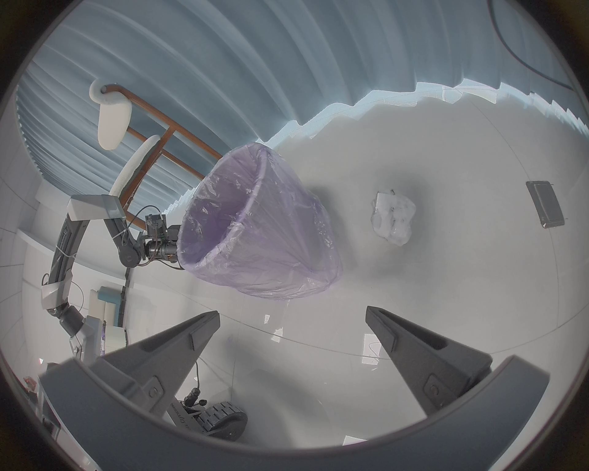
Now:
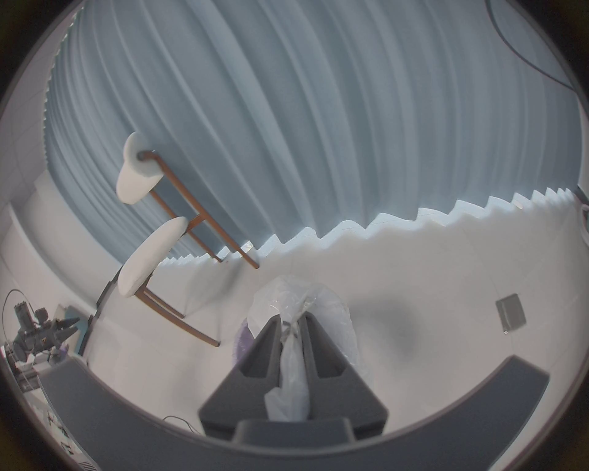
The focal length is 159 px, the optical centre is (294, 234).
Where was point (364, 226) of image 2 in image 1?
[352, 104]
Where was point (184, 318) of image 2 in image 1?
hidden
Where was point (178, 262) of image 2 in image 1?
[180, 202]
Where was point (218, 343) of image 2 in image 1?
hidden
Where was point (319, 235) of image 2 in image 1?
[301, 122]
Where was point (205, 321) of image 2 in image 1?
hidden
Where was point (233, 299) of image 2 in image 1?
hidden
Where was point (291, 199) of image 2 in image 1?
[265, 91]
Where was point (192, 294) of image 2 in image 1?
hidden
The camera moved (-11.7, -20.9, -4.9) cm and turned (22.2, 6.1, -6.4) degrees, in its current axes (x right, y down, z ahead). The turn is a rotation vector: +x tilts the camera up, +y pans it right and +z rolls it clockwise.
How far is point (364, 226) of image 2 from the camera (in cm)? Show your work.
Match in image 1: (352, 104)
Lens distortion: too large to triangulate
Estimated depth ≈ 67.5 cm
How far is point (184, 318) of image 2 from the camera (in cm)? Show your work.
Match in image 1: hidden, so can't triangulate
Estimated depth ≈ 74.8 cm
